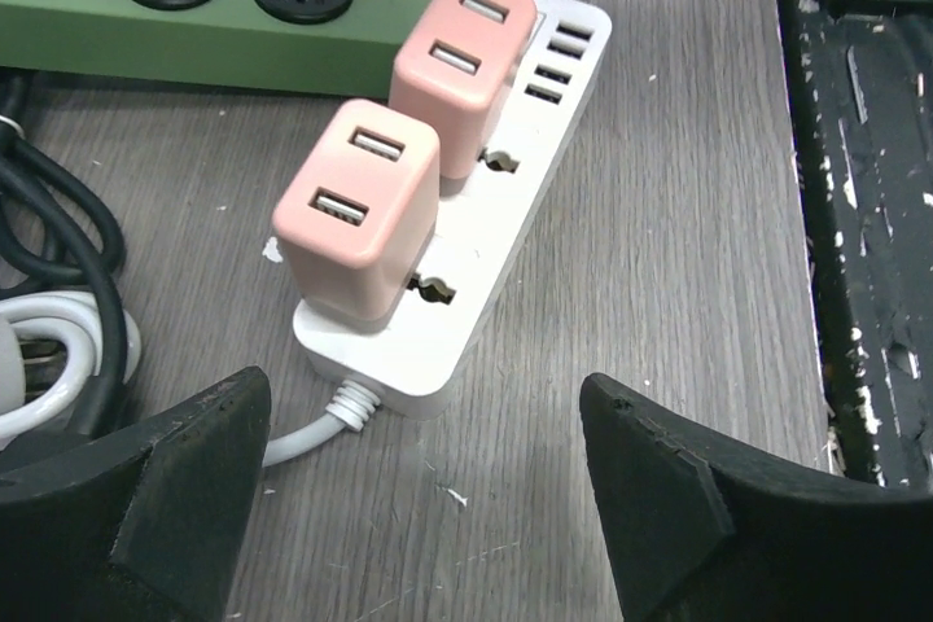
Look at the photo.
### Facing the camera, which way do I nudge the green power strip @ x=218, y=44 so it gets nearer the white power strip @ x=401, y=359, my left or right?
left

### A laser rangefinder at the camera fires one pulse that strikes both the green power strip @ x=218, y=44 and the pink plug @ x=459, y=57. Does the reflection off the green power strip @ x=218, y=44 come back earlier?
no

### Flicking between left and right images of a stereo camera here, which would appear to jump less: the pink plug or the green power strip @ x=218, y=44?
the green power strip

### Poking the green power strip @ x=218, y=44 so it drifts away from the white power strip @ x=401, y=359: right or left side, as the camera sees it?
right

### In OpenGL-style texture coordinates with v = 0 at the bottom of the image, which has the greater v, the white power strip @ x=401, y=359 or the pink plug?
the pink plug

